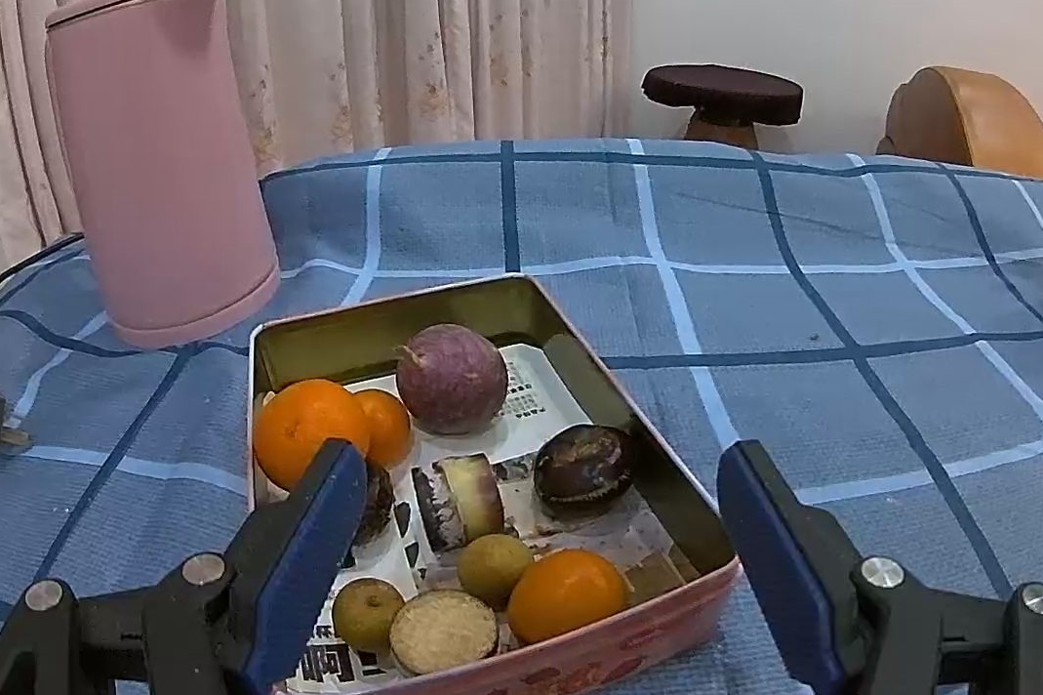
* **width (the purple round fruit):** 0.050 metres
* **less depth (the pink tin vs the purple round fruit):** the pink tin
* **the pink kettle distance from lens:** 0.298 metres
